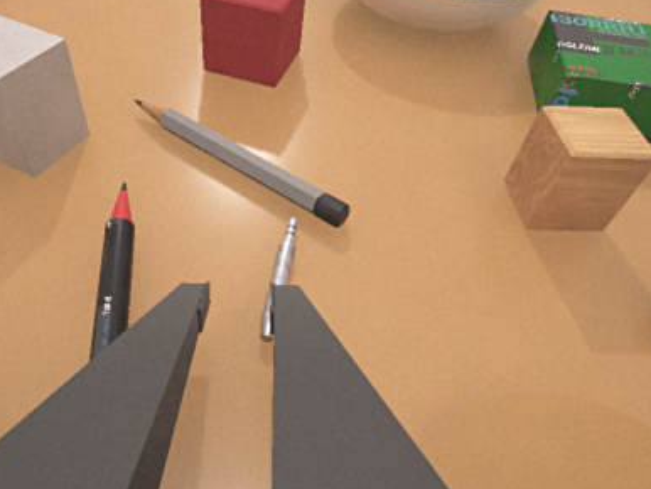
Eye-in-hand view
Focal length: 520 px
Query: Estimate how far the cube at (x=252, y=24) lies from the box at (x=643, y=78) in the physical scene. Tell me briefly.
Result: The straight-line distance between the box at (x=643, y=78) and the cube at (x=252, y=24) is 176 mm.
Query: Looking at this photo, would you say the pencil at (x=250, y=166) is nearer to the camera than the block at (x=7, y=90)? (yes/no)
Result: no
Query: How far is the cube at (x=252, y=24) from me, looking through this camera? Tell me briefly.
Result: Along the camera's viewing axis, the cube at (x=252, y=24) is 241 mm out.
